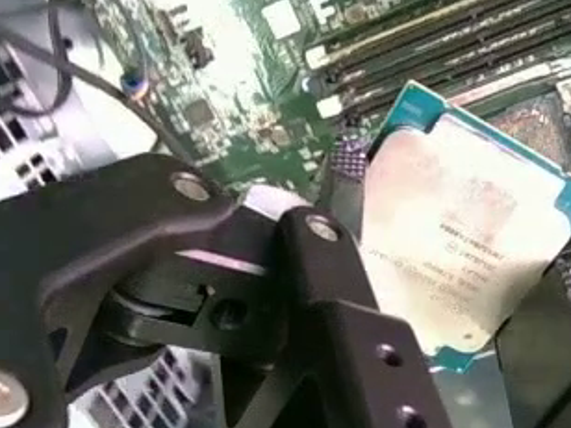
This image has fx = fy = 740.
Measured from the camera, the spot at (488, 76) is 12.3 inches away.
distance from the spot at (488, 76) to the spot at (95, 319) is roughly 9.8 inches
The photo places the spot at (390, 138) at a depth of 5.4 inches.
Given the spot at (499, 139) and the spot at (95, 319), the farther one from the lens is the spot at (499, 139).
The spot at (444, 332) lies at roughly 6.0 inches from the camera.
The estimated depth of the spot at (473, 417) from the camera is 12.9 inches.
